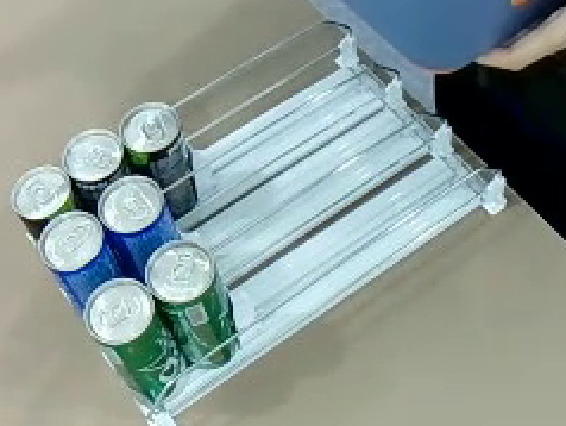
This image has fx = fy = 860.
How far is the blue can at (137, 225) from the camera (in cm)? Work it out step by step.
Real size ≈ 5.1 cm
Endpoints: (111, 239), (170, 209)
Apparent size = sqrt((170 - 111)^2 + (239 - 209)^2) = 66 px
Depth = focal length * real size / apparent size = 860 * 5.1 / 66 = 66.5 cm
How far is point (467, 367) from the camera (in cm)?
72.2
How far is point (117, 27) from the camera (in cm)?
90.5
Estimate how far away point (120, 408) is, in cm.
69.9
